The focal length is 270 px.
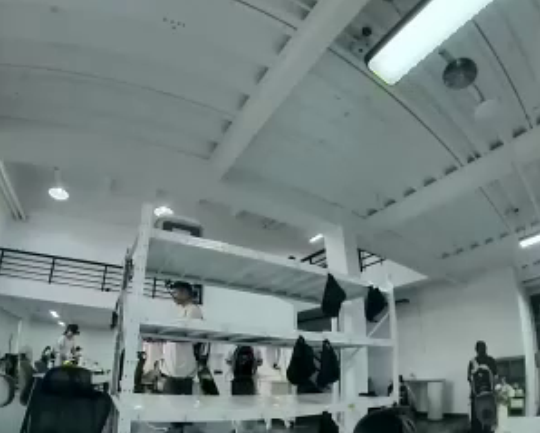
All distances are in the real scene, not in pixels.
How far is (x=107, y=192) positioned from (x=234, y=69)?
5.432 meters

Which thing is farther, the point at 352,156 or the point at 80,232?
the point at 80,232

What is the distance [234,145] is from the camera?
199.0 cm

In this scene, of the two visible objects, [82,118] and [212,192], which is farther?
[212,192]

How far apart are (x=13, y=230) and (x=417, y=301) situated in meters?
9.199

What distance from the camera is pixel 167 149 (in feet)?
6.856

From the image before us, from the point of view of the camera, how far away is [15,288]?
14.917 ft

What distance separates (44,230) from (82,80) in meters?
6.163

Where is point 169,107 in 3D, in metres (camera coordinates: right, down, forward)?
(-0.635, -0.766, 1.808)

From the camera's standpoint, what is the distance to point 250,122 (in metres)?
1.835

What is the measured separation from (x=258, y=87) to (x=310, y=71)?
0.328 metres

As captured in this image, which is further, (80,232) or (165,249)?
(80,232)

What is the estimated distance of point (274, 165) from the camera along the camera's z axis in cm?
246.3

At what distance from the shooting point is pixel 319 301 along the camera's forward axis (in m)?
2.528

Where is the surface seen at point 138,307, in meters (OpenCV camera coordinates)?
(-0.545, 0.367, 1.014)

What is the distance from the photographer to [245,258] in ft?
4.907

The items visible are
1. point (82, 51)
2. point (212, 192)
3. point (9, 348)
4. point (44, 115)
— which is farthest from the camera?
point (9, 348)

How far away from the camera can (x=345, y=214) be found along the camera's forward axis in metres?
3.056

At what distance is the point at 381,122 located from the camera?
2.096 metres

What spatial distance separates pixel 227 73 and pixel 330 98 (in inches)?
26.91

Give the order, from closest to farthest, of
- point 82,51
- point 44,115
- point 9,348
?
point 82,51 → point 44,115 → point 9,348

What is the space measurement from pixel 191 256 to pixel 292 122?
48.68 inches

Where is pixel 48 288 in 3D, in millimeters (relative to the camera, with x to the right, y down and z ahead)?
(-5275, 1485, 5011)
